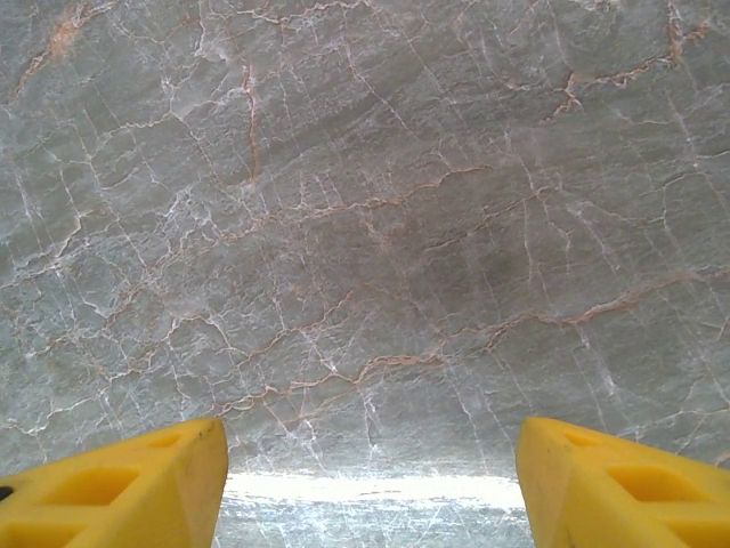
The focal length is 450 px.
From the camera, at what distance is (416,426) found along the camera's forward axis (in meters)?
0.150

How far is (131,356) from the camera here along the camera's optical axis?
0.173 meters

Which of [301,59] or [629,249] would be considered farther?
[301,59]

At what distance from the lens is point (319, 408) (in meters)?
0.157

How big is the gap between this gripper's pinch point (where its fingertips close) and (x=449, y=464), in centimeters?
6.7

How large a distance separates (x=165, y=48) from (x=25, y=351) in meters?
0.136

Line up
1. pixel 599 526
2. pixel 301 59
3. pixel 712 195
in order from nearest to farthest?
pixel 599 526 → pixel 712 195 → pixel 301 59

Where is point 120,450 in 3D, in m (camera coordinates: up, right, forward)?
(-0.031, -0.042, 0.075)

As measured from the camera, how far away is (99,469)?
7.0 centimetres

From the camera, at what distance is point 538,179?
0.460 feet

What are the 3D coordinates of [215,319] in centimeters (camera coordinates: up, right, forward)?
(-1.8, -5.7, 16.5)

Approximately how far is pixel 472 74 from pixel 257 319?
11.1 centimetres

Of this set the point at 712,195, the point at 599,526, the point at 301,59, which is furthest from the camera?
the point at 301,59

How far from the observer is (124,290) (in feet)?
0.568

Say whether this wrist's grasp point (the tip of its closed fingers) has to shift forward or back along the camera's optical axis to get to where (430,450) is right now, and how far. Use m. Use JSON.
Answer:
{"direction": "forward", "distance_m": 0.056}

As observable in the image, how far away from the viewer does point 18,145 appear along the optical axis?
0.182 metres

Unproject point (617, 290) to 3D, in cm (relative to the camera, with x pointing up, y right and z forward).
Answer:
(-0.6, 7.6, 13.6)

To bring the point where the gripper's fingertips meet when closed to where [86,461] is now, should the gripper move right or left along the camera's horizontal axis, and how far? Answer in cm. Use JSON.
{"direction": "left", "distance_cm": 4.6}

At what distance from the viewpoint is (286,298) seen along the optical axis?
15.9cm

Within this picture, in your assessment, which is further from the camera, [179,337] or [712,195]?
[179,337]

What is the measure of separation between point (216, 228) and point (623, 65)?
0.476ft

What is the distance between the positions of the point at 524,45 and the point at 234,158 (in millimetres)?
105

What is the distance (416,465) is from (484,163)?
103 millimetres

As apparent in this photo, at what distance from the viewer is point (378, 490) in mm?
153

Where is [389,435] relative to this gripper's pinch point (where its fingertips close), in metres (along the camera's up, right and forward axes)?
(-0.021, 0.006, 0.059)

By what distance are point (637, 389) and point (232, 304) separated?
13.8 cm
